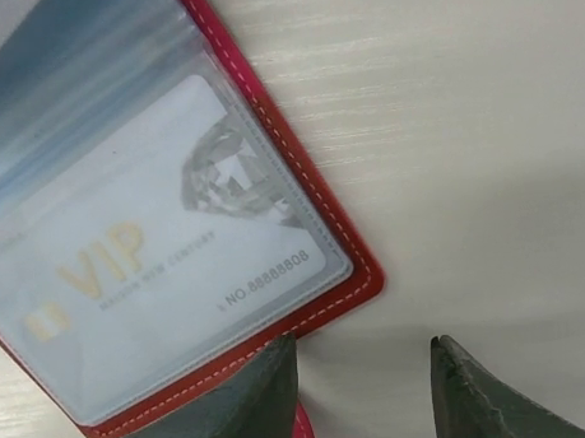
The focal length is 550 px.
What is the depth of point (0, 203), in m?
0.140
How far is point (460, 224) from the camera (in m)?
0.141
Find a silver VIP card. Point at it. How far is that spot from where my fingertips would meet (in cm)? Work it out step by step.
Where the fingertips would meet: pixel (362, 345), depth ≈ 15.0 cm
Silver VIP card: pixel (166, 248), depth ≈ 13.7 cm
Ahead = object depth − fingertip depth = 13.7 − 15.0 = -1.3 cm
Right of the fingertips ≈ -4.9 cm
Down from the fingertips ≈ -2.5 cm
Straight-line distance = √(ahead² + right² + down²) = √((-1.3)² + (-4.9)² + (-2.5)²) = 5.7 cm
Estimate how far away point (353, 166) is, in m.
0.137
